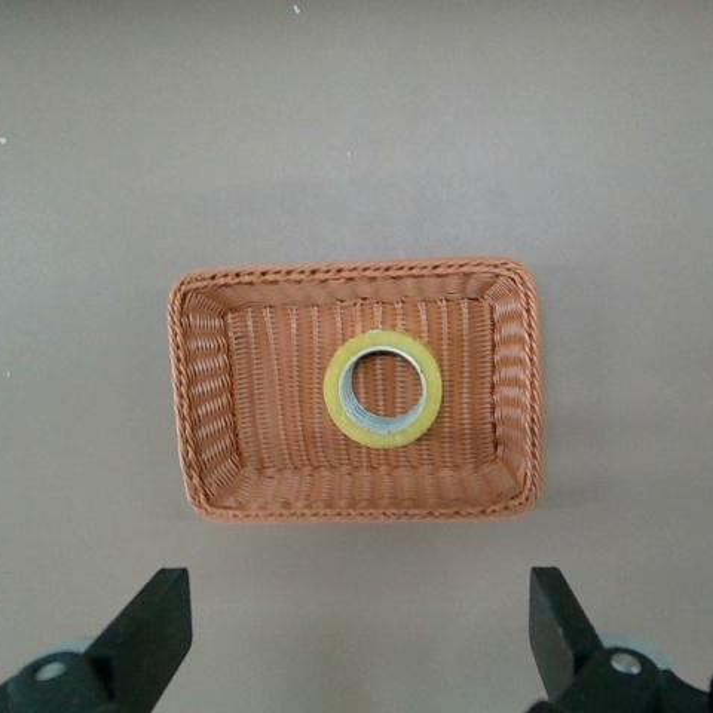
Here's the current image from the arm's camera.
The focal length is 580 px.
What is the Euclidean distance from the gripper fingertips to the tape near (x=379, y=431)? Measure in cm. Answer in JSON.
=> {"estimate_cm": 40.7}
